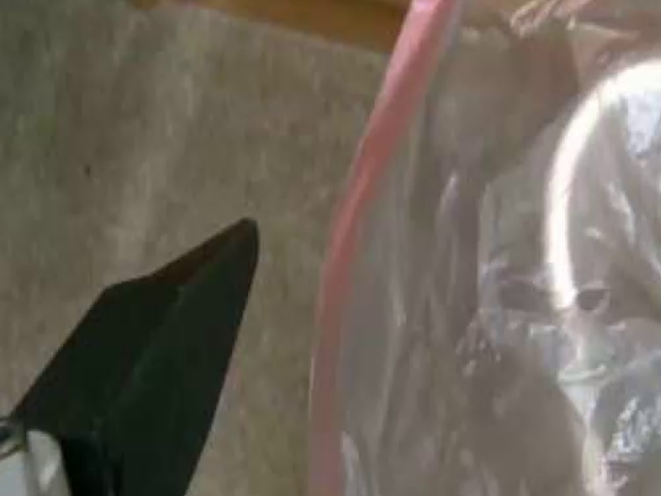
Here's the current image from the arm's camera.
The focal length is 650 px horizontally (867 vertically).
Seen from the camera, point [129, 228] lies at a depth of 455 millimeters.
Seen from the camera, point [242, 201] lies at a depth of 460 millimeters.
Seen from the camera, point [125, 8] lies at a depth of 515 millimeters.
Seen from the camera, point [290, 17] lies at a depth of 498 millimeters.
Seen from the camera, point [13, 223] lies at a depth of 458 millimeters.
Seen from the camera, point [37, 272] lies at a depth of 446 millimeters.
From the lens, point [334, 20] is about 488 millimeters away.
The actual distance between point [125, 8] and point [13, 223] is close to 146 millimeters.
